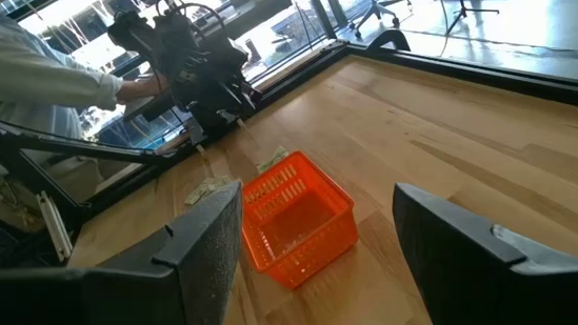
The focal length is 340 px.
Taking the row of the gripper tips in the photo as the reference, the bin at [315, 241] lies below it.
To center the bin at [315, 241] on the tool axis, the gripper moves 1.4 cm to the right and 15.1 cm down.
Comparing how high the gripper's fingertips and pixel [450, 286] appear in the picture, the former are higher.
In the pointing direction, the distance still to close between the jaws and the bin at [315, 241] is 17.4 cm.
